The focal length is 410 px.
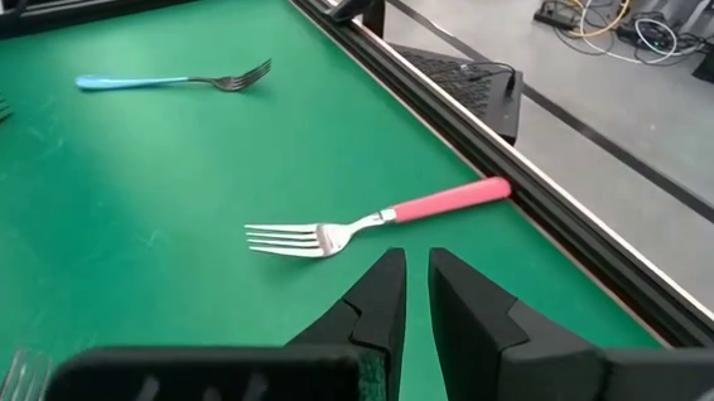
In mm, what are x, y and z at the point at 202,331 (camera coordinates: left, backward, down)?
(88, -238, 74)

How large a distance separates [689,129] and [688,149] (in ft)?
0.510

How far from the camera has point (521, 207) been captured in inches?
11.85

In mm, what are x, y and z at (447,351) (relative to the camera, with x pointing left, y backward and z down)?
(-20, -90, 33)

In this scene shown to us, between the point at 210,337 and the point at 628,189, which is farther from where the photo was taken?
the point at 628,189

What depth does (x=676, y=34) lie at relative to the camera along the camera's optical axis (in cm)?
218.4

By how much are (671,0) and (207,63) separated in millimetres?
3090

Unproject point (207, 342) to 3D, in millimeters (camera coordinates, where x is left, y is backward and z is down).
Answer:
(83, -234, 79)

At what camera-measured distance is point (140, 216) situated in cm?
28.8

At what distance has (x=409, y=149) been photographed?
34.1cm

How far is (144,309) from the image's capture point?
246 mm

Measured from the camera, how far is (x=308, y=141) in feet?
1.125

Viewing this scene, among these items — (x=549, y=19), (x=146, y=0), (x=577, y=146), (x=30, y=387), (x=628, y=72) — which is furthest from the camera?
(x=549, y=19)

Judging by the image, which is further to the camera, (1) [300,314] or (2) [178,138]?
(2) [178,138]

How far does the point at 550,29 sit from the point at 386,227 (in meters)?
2.413

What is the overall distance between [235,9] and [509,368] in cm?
51.9

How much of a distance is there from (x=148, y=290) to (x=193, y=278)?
0.026 metres

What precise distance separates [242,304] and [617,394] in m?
0.237

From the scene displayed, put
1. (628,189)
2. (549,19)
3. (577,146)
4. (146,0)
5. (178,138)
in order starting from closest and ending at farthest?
(178,138), (146,0), (628,189), (577,146), (549,19)

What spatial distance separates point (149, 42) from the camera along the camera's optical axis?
0.428 meters

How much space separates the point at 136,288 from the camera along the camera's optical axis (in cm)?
25.4

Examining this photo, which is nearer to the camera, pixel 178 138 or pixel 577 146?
pixel 178 138

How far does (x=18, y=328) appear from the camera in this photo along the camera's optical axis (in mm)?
236
